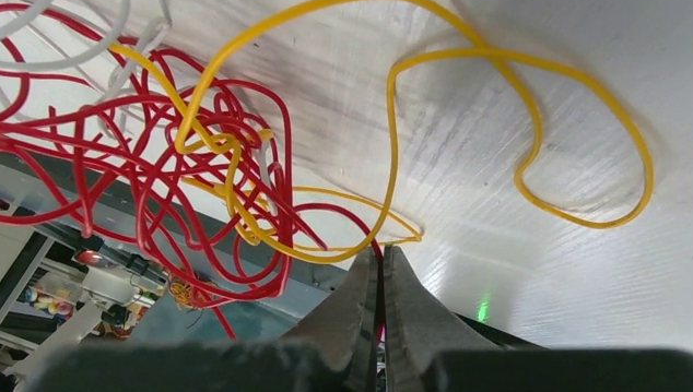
point [366, 61] distance from viewpoint ... 4.6 inches
point [298, 169] distance from viewpoint ... 7.8 inches
closest to lens, point [551, 10] or point [128, 265] ... point [551, 10]
point [368, 264] camera depth ... 4.7 inches
measured distance point [204, 6] to point [128, 265] ... 37.5 inches
closest between point [560, 345] and point [204, 6] ... point [204, 6]
